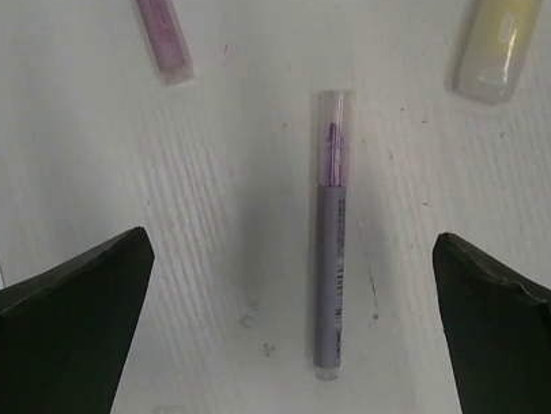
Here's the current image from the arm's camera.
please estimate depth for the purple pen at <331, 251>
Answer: approximately 22.2 cm
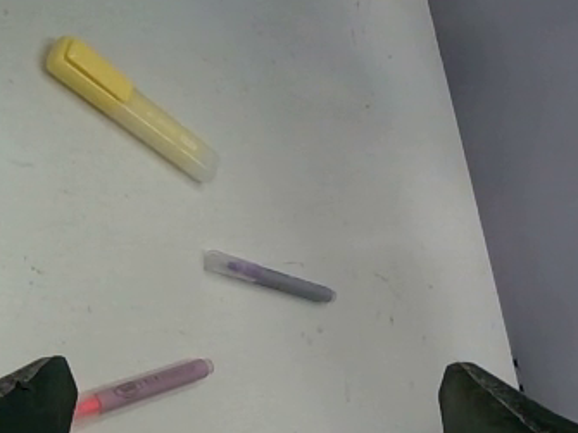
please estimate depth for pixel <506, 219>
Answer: approximately 81.3 cm
